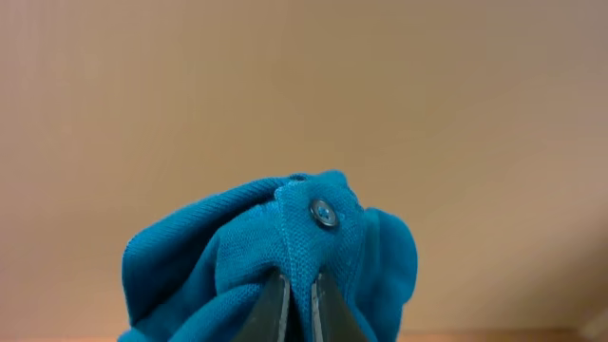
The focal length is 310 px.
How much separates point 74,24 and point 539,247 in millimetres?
810

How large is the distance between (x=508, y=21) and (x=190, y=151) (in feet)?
1.348

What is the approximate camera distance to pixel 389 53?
35.6cm

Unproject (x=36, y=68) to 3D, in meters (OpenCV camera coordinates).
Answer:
(-0.263, -0.101, 0.300)

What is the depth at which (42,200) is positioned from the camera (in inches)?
14.49

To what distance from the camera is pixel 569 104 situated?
43.9 centimetres

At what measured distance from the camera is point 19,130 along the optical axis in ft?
1.068

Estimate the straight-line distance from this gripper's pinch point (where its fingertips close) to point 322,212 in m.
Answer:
0.022

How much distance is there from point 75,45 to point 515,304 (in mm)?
919

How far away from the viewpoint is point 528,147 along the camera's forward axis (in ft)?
1.543

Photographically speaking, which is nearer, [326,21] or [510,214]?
[326,21]

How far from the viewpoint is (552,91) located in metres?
0.422

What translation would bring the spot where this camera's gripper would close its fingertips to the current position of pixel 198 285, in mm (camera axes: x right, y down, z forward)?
(-35, 5, 9)

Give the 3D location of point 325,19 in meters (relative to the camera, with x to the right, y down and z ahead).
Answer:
(0.022, -0.161, 0.325)

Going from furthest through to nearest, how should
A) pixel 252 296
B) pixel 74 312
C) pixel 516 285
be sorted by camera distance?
pixel 516 285, pixel 74 312, pixel 252 296

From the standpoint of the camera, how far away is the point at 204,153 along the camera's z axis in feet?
1.237

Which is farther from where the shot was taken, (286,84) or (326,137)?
(326,137)

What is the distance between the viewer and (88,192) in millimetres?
375

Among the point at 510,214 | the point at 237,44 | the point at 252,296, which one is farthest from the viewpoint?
the point at 510,214

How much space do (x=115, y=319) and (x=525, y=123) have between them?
2.288ft

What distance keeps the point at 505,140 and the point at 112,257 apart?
1.946 feet

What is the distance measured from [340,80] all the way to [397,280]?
284 millimetres

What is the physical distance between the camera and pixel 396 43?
0.352 meters

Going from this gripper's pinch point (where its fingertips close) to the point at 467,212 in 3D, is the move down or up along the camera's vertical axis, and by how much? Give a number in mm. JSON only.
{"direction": "down", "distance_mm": 35}

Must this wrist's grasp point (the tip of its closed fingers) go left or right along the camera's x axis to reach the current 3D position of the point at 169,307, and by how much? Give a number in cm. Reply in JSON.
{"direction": "left", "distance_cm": 4.7}

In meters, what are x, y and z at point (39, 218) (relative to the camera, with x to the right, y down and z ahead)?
(-0.329, 0.058, 0.379)

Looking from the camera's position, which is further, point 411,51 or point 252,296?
point 411,51
